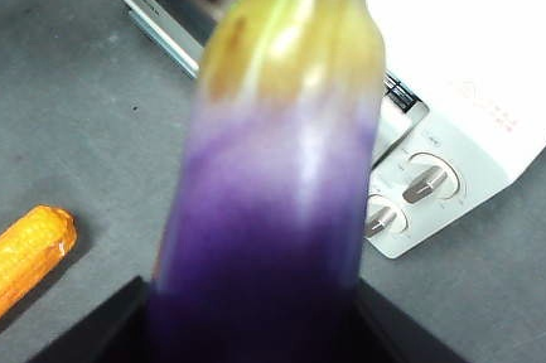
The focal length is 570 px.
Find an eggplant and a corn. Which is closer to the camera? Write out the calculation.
Eggplant: at (257, 269), depth ≈ 9.3 cm
Corn: at (33, 246), depth ≈ 41.4 cm
Comparison: 9.3 < 41.4
Answer: eggplant
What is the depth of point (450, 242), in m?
0.534
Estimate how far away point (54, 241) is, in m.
0.421
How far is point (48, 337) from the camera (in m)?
0.427
